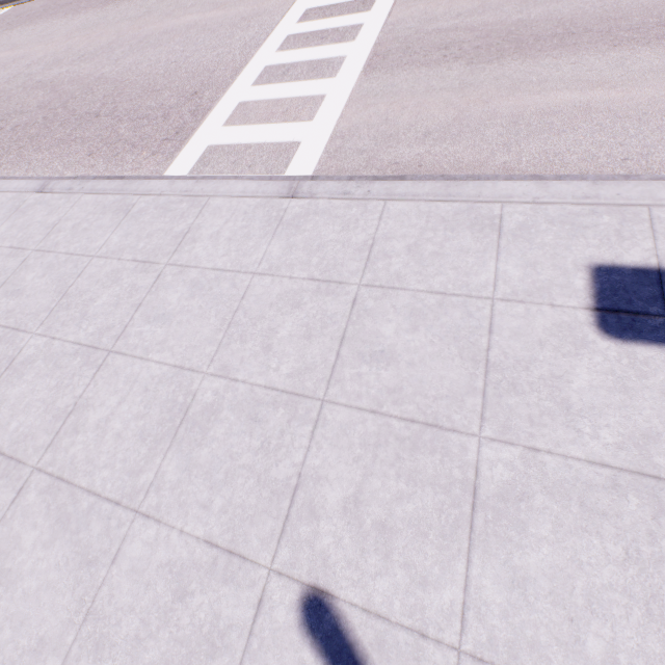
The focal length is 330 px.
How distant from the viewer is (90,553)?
2645mm

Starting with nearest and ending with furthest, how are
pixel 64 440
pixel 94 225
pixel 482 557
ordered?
pixel 482 557, pixel 64 440, pixel 94 225

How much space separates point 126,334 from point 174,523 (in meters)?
2.16

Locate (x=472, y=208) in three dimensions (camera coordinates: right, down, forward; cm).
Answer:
(151, -134, 358)

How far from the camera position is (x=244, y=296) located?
12.0ft

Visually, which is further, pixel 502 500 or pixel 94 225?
pixel 94 225

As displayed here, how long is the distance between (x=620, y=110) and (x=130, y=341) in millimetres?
6602

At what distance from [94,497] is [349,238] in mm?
3468

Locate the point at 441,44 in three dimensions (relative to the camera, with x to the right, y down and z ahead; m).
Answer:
(1.98, -5.25, 6.06)

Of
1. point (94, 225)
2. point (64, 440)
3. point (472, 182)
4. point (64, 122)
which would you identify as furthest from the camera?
point (64, 122)

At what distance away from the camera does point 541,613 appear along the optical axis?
76.0 inches

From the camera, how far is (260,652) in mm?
2115

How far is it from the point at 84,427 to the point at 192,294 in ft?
5.56

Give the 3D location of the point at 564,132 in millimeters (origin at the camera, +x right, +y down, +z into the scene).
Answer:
(2960, -2550, 4238)

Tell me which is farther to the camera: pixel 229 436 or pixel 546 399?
pixel 229 436

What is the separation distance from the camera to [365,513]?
2.37 metres

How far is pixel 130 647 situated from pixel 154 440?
1.42 meters

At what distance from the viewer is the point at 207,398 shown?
3.12m

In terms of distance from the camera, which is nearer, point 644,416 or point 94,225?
point 644,416

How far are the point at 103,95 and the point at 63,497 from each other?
32.7ft

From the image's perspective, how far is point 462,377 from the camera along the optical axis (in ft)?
8.87

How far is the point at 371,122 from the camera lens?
17.4ft

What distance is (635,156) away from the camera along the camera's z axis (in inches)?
150
